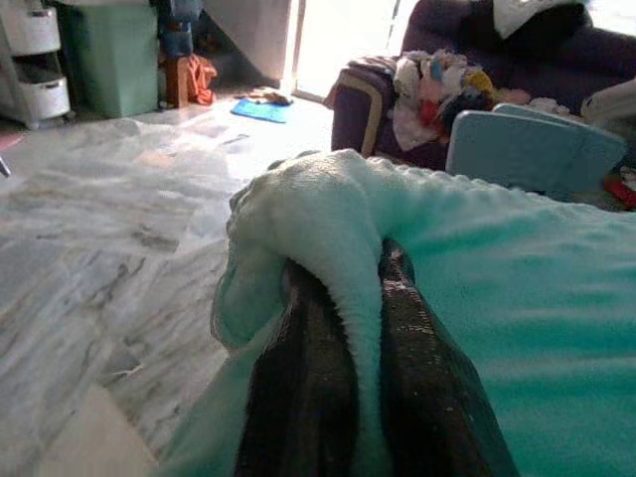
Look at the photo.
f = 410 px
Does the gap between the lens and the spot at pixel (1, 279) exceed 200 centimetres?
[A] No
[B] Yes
A
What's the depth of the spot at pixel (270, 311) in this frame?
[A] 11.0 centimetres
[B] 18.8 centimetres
A
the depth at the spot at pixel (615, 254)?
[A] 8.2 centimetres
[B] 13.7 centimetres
B
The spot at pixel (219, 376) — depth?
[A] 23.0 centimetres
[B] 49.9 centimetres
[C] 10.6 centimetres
C
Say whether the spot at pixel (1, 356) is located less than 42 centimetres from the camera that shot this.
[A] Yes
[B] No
B
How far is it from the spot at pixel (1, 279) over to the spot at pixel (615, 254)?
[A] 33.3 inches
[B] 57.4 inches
B
